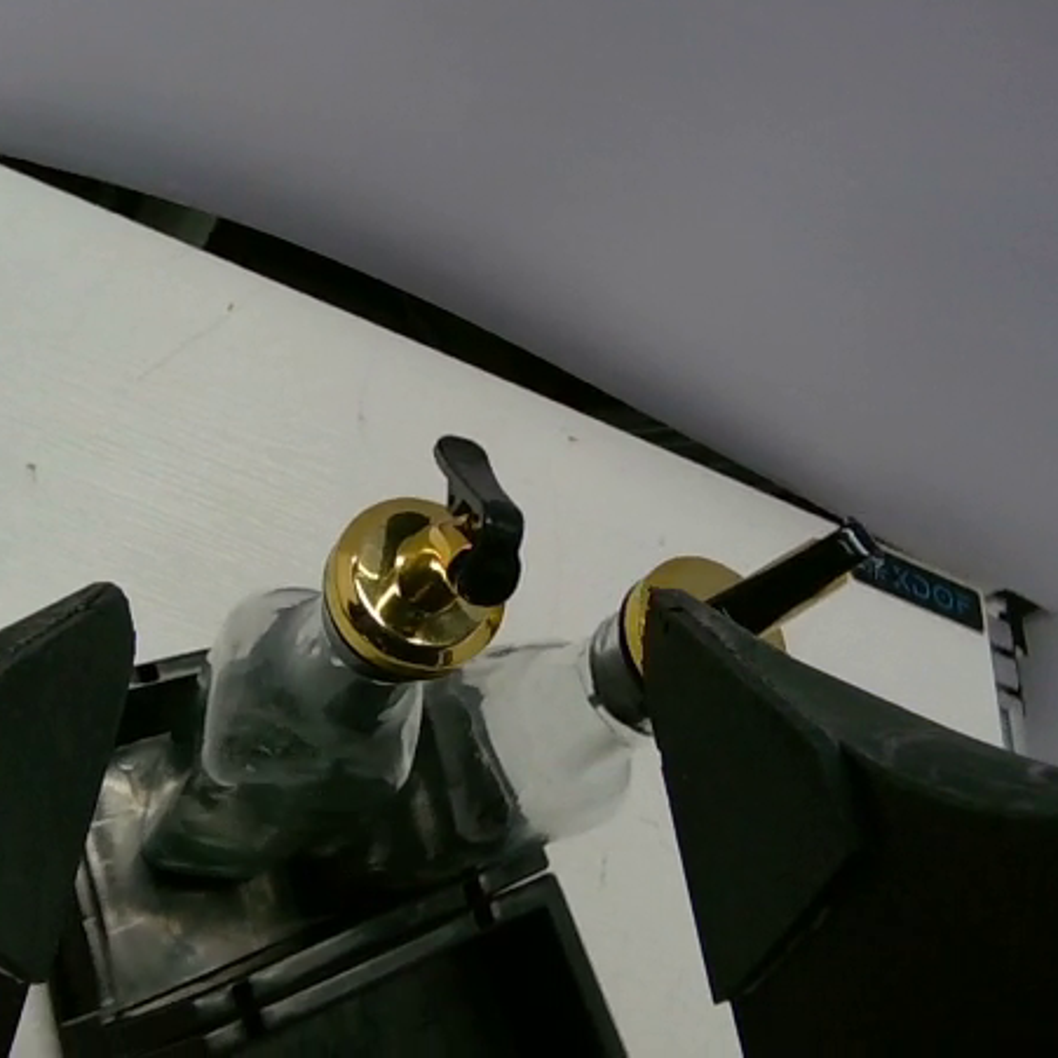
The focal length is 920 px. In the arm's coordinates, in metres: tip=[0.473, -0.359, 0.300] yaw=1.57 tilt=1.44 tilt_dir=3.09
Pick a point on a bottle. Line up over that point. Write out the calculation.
Bottle: pixel (301, 747)
Going straight down, the gripper lands at: (231, 771)
Gap right in the picture: about 0.012 m
Gap up in the picture: about 0.002 m
Picture right, in the arm's axes = (cos(yaw), sin(yaw)) = (cos(1.57), sin(1.57)) = (0.001, 1.000)
Picture up, in the arm's axes = (-sin(yaw), cos(yaw)) = (-1.000, 0.001)
Move = gap right * picture right + gap up * picture up = 0.012 * (0.001, 1.000) + 0.002 * (-1.000, 0.001) = (-0.002, 0.012) m
New position = tip + move = (0.473, -0.359) + (-0.002, 0.012) = (0.471, -0.347) m
Distance to move = sqrt((-0.002)^2 + 0.012^2) = 0.012 m
Lined up before moving (within 0.02 m)? 0.012 < 0.02, so yes
